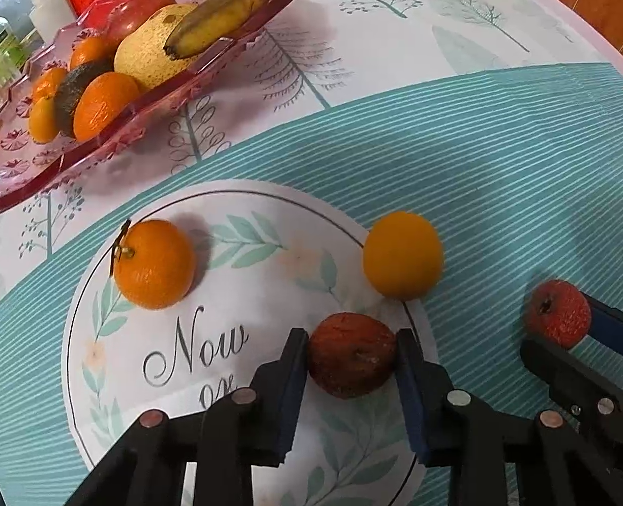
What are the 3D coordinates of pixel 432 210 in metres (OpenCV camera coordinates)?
(0.059, -0.021, 0.145)

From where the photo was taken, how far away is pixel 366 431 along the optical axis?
0.11 meters

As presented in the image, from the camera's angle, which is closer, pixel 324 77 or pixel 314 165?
pixel 314 165

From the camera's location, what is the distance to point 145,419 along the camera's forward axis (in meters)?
0.07

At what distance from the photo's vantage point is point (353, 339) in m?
0.10

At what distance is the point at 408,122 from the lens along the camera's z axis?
0.16 m

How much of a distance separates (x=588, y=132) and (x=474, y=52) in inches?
4.44

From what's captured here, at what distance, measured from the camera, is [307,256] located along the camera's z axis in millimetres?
142

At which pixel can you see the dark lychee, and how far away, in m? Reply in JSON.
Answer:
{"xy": [351, 355], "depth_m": 0.101}

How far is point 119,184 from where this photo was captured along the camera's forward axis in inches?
6.67

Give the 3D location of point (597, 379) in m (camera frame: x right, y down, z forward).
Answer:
(0.102, 0.046, 0.070)

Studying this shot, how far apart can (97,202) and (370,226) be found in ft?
0.56

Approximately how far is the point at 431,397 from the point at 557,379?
0.06 metres

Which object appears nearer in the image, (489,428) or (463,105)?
(489,428)

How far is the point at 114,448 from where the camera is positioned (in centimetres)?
5.7

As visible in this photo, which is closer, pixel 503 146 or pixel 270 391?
pixel 270 391

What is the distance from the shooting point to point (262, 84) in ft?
0.61

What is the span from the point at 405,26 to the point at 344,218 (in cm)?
19.1
